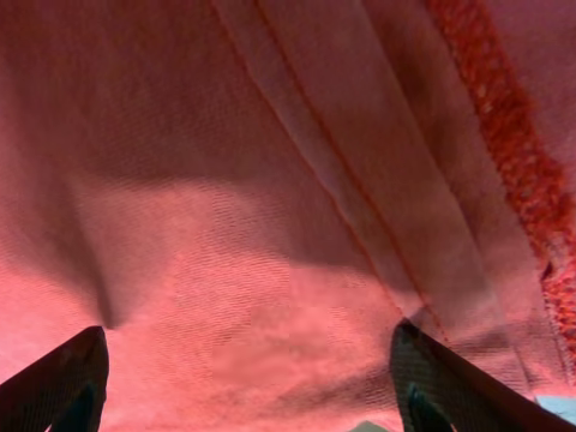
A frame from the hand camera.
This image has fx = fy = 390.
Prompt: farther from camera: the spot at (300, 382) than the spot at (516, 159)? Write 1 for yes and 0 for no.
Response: 1

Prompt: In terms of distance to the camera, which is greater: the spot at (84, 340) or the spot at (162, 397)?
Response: the spot at (162, 397)

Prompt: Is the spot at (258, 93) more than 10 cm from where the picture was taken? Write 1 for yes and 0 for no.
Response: 0

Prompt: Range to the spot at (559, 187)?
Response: approx. 7.4 cm

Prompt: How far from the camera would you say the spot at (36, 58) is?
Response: approx. 6.8 cm

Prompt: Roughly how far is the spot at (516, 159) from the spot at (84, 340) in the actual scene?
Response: approx. 9.2 cm

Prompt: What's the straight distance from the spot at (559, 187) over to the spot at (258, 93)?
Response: approx. 5.6 cm

